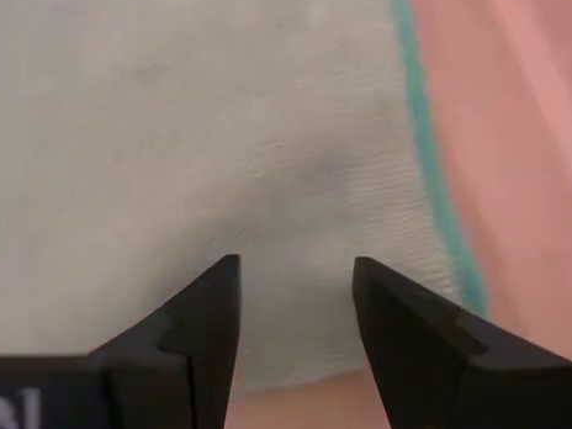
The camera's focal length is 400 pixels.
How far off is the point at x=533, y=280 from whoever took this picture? 12.6 cm
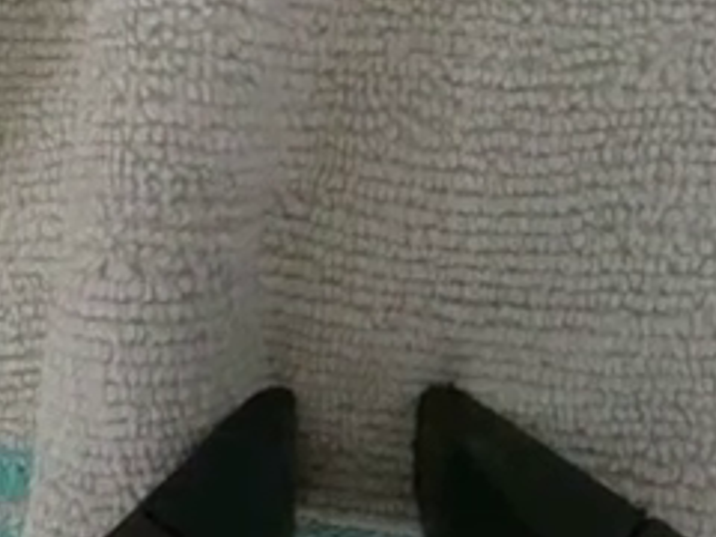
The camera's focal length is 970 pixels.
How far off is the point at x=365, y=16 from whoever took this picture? 10.9 cm
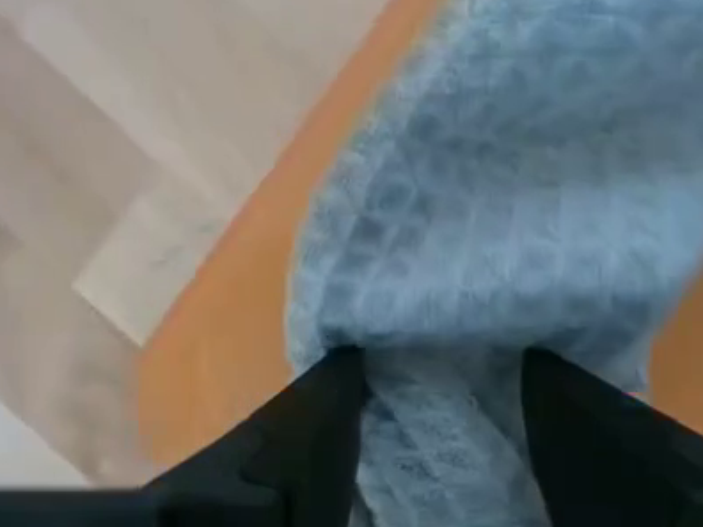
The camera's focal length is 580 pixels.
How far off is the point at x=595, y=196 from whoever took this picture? 9.8 cm
